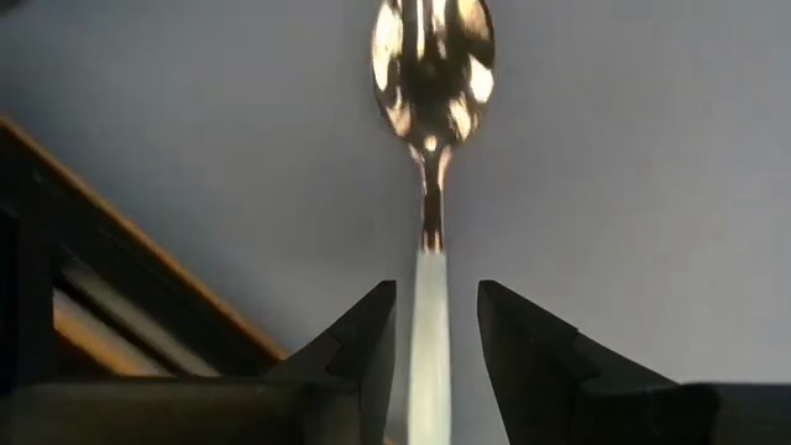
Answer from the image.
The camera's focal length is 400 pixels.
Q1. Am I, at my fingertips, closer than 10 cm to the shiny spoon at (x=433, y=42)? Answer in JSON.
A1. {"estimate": true}

